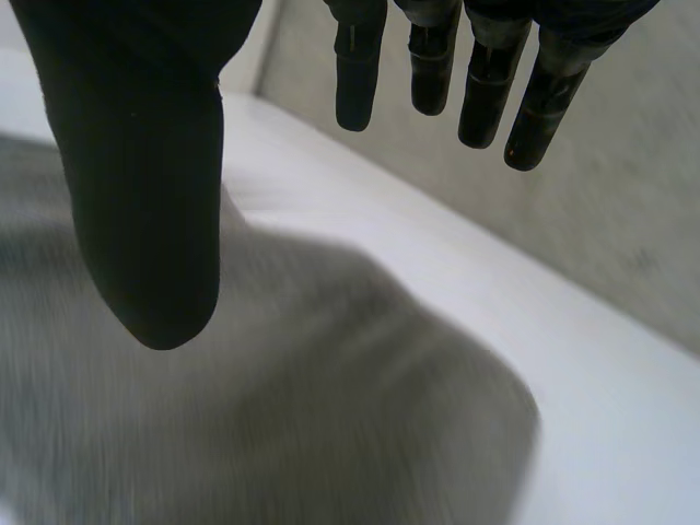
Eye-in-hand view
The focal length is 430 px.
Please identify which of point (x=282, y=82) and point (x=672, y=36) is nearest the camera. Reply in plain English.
Closer: point (x=672, y=36)
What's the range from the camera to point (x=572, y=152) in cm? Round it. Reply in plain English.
Its depth is about 59 centimeters.
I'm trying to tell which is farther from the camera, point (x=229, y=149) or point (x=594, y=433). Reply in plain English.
Point (x=229, y=149), I'd say.
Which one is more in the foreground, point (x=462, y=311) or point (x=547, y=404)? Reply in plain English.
Point (x=547, y=404), by the look of it.
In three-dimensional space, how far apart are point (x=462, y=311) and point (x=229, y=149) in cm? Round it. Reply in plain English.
Around 37 centimeters.
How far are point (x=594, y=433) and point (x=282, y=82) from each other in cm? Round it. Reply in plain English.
Looks like 81 centimeters.
